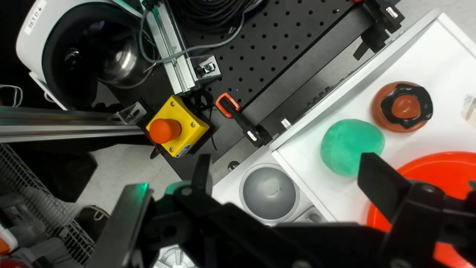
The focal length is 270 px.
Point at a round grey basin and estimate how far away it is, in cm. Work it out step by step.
Pixel: (268, 189)
Edges: (248, 170), (287, 217)
Size in the image = sqrt((287 - 248)**2 + (217 - 170)**2) = 61 px
Actual size ~ 16.4 cm
Depth = focal length * actual size / size in the image = 270 * 16.4 / 61 = 72.6 cm
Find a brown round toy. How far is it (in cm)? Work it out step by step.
Pixel: (402, 104)
Edges: (401, 81), (401, 132)
Size in the image = 132 - 81 = 51 px
Actual size ~ 5.7 cm
Depth = focal length * actual size / size in the image = 270 * 5.7 / 51 = 30.2 cm
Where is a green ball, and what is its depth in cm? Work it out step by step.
Pixel: (354, 138)
Edges: (326, 166), (372, 125)
Size in the image = sqrt((372 - 326)**2 + (166 - 125)**2) = 62 px
Actual size ~ 6.5 cm
Depth = focal length * actual size / size in the image = 270 * 6.5 / 62 = 28.3 cm
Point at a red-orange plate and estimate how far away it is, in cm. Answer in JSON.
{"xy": [445, 169], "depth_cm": 31.2}
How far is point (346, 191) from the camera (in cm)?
34.4
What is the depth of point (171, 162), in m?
0.511
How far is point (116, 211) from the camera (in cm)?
10.0
